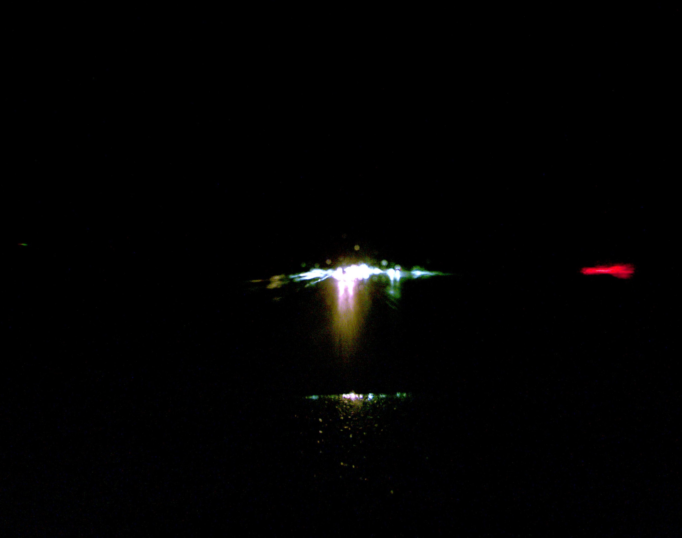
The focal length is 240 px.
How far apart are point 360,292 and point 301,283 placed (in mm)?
10255

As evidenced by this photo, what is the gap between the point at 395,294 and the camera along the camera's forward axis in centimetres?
1475

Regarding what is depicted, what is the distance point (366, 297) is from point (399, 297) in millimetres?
1843

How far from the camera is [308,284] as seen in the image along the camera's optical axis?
30.9 metres

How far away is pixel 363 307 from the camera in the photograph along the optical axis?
10420 mm

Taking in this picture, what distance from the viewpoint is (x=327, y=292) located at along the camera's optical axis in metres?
17.4

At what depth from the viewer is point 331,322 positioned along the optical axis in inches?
303

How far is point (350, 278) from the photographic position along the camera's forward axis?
36.2m

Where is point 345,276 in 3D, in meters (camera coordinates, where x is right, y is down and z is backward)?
(0.39, 0.63, -33.99)

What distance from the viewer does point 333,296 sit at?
14640 mm

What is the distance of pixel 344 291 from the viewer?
1736cm

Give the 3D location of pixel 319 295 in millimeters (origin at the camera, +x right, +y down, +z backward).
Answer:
(-1530, 1553, -15708)

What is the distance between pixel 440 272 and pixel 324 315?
31754mm

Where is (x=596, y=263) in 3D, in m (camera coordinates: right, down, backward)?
(27.11, -0.90, -25.59)

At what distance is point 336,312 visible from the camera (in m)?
9.32
